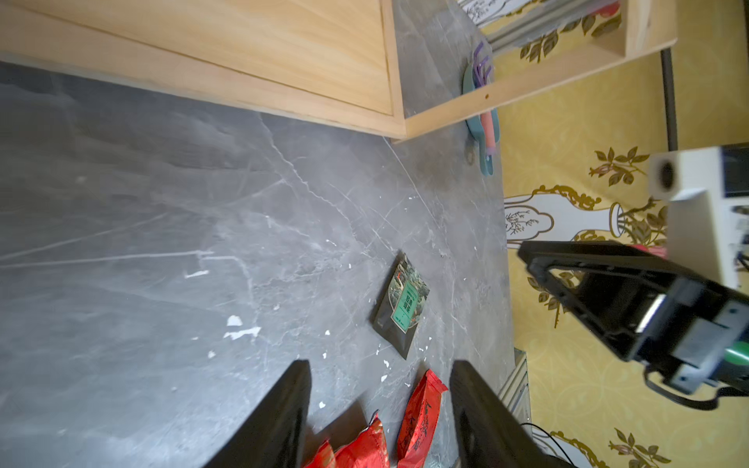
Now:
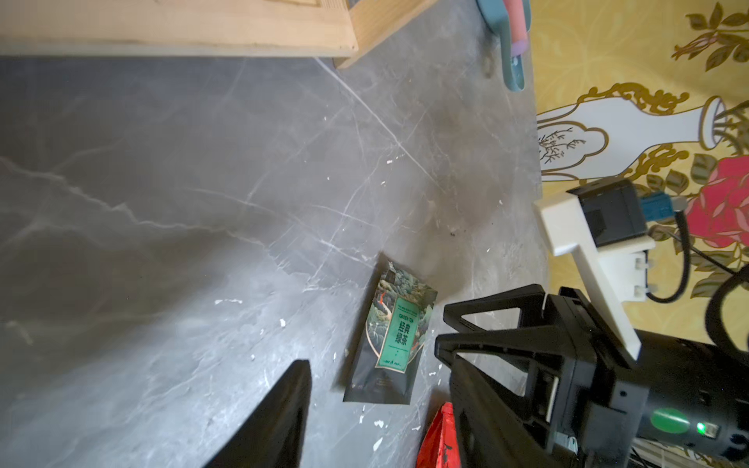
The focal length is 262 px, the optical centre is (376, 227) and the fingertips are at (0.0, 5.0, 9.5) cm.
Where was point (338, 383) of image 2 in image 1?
[369, 319]
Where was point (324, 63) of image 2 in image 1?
[386, 140]
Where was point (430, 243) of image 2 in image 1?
[427, 255]
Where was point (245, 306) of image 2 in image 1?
[336, 248]
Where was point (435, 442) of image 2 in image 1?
[420, 399]
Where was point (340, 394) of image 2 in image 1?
[369, 327]
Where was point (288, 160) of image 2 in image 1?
[365, 182]
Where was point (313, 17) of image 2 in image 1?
[391, 120]
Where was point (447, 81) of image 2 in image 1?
[445, 161]
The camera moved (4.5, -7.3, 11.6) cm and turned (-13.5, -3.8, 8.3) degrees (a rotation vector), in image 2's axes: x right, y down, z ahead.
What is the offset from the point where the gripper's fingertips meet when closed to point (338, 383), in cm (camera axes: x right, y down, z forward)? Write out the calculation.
In image 1: (369, 319)
Lens distortion: small
Corrected for the turn = (369, 319) rotated by (13.5, 3.8, -8.3) degrees = (395, 253)
Shift in y = 253 − 383 = -130 px
Pixels from centre = 253 − 227 = 26 px
Depth = (focal length × move down − pixels from centre × move ahead) ÷ shift = (262 × (-7.3) − 26 × 11.6) ÷ (-130) = (-1912.6 − 301.6) ÷ (-130) = -2214.2 ÷ (-130) = 17.0 cm
Right of the camera ≈ -2.4 cm
Down from the camera ≈ 9.6 cm
Offset = (right, down, depth) − fingertips = (-2.4, 9.6, 17.0) − (0.0, 5.0, 9.5) = (-2.4, 4.6, 7.5) cm
Between the fingers? no
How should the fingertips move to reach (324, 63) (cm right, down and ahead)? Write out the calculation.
In image 1: (386, 140)
Lens distortion: small
Corrected for the turn = (386, 140) rotated by (13.5, 3.8, -8.3) degrees = (387, 62)
Shift in x = 387 − 324 = 63 px
Pixels from centre = 387 − 376 = 11 px
Depth = (focal length × move right − pixels from centre × move ahead) ÷ shift = (262 × 4.5 − 11 × 11.6) ÷ 63 = (1179 − 127.6) ÷ 63 = 1051.4 ÷ 63 = 16.7 cm
Right of the camera ≈ -3.3 cm
Down from the camera ≈ -9.8 cm
Offset = (right, down, depth) − fingertips = (-3.3, -9.8, 16.7) − (0.0, 5.0, 9.5) = (-3.3, -14.8, 7.2) cm
Between the fingers? no
